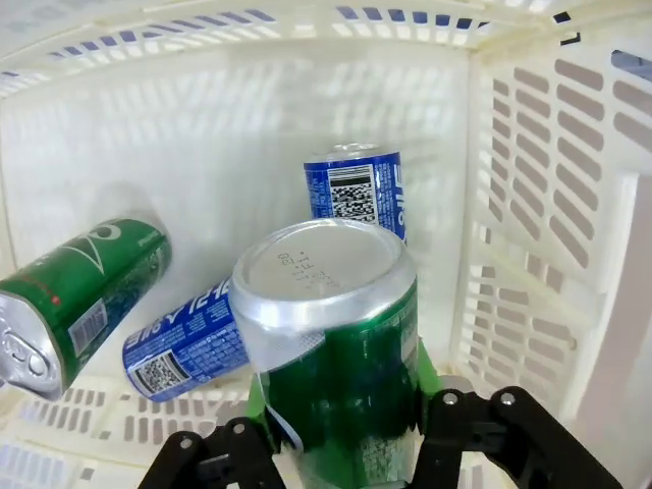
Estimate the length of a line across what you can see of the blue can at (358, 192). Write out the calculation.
True size ≈ 5.2 cm
Endpoints: (310, 194), (402, 191)
Size in the image = √((402 − 310)² + (194 − 191)²) = 92 px
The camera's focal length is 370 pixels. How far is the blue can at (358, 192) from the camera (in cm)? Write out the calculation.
Distance from the camera = focal length × true size / size in the image = 370 × 5.2 / 92 = 20.9 cm
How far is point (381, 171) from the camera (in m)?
0.193
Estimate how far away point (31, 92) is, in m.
0.176
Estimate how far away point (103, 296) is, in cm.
14.2
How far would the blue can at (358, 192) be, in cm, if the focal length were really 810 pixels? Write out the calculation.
Distance from the camera = focal length × true size / size in the image = 810 × 5.2 / 92 = 45.8 cm
